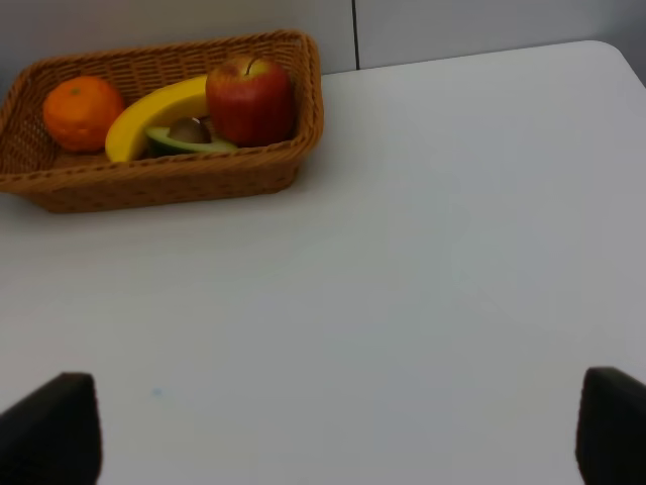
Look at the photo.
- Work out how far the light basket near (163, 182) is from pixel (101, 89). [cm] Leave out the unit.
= 13.4
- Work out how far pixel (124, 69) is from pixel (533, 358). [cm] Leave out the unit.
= 46.9
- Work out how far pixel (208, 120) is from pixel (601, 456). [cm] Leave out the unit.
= 53.2
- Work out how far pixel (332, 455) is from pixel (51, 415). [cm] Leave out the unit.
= 30.7
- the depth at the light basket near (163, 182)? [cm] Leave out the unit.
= 50.8
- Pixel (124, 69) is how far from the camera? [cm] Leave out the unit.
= 61.5
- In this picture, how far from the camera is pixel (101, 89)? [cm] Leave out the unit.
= 57.1
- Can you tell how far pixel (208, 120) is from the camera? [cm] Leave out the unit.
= 59.4
